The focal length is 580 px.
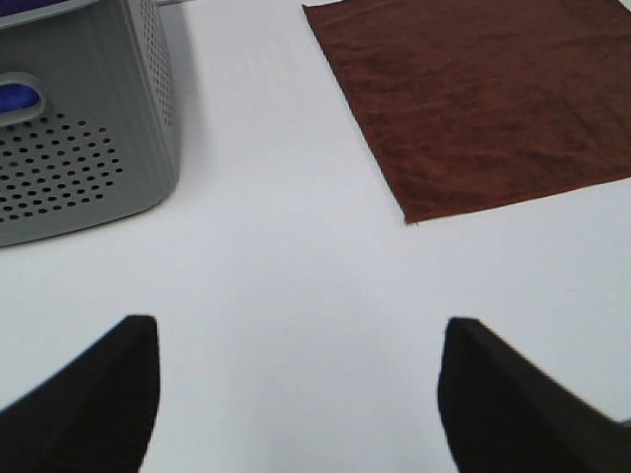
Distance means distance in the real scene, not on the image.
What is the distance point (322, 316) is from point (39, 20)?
25.4 cm

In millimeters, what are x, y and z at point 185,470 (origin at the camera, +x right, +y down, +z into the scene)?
(-76, 137, 351)

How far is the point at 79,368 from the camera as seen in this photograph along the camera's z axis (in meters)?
0.093

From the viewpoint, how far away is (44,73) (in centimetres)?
34.3

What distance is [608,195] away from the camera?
472 mm

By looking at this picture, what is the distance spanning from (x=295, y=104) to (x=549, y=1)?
0.321 metres

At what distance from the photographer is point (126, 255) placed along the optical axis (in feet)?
1.468

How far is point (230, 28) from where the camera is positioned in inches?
24.88

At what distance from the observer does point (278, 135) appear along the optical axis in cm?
52.5

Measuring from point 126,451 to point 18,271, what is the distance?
0.389m

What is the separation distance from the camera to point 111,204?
1.470ft

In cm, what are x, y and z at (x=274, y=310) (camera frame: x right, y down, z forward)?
(-2.9, 5.2, 41.5)

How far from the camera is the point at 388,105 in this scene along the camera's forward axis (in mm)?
544

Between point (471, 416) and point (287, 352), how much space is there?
29.6 centimetres

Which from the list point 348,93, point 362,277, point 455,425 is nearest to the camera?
point 455,425

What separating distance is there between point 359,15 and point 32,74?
0.397 m

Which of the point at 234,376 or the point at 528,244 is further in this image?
the point at 528,244

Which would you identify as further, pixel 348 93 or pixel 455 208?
pixel 348 93

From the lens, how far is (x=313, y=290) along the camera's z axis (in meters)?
0.424

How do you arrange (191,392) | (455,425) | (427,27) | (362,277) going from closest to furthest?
(455,425)
(191,392)
(362,277)
(427,27)

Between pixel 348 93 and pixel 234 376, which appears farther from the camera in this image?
pixel 348 93

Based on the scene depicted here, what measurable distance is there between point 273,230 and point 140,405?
13.87 inches

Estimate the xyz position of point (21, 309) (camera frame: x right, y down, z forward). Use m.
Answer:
(-0.211, 0.052, 0.421)
